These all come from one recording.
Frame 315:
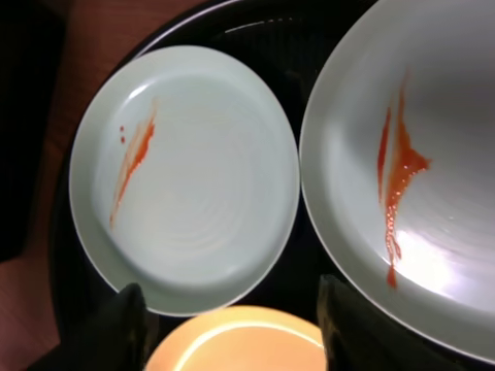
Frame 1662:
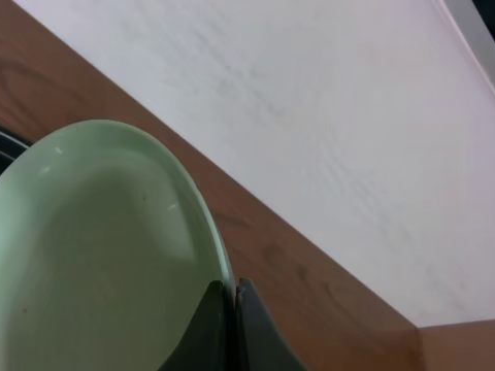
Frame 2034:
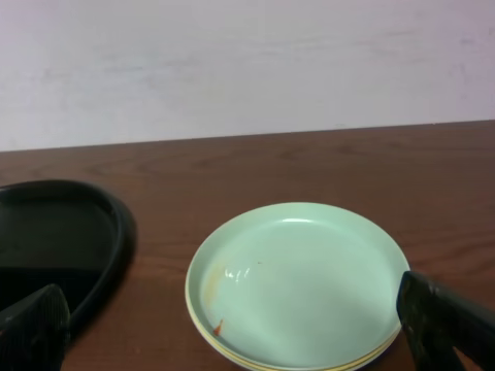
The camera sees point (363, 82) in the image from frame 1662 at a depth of 414 mm.
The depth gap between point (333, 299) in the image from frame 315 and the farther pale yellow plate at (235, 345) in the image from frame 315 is 138 mm.
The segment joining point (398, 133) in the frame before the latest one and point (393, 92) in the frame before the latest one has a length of 64 mm.
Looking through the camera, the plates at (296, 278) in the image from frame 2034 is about 310 mm away.
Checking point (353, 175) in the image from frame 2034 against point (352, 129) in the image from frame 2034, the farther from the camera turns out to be point (352, 129) in the image from frame 2034.
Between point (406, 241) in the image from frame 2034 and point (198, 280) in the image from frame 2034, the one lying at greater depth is point (406, 241) in the image from frame 2034.
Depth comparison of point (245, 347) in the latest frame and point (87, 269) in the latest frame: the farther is point (87, 269) in the latest frame.
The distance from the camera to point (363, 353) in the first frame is 69 mm.
